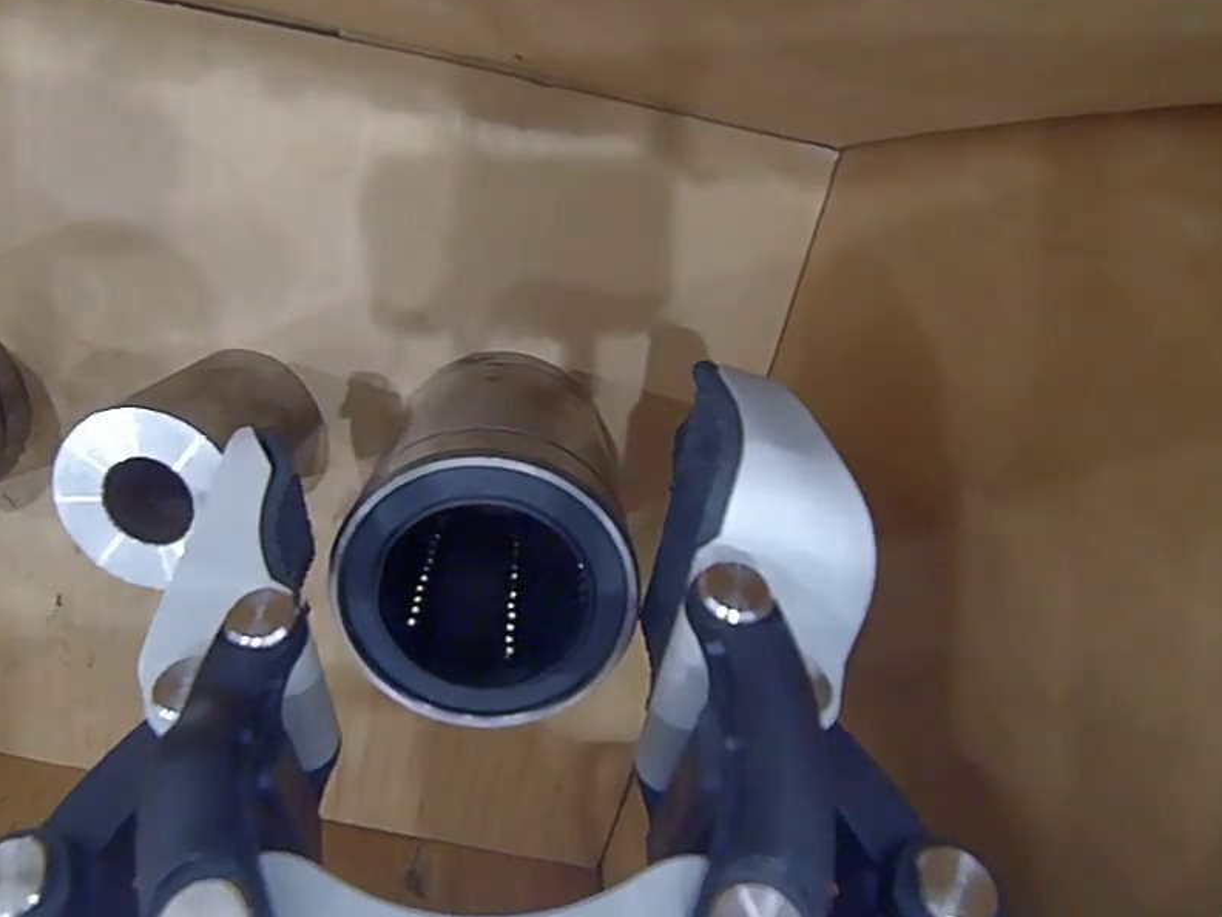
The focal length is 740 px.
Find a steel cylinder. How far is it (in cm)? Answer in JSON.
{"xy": [131, 474], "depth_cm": 14.2}
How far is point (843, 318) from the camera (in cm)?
14.5
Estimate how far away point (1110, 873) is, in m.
0.064
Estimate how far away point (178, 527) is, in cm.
14.5
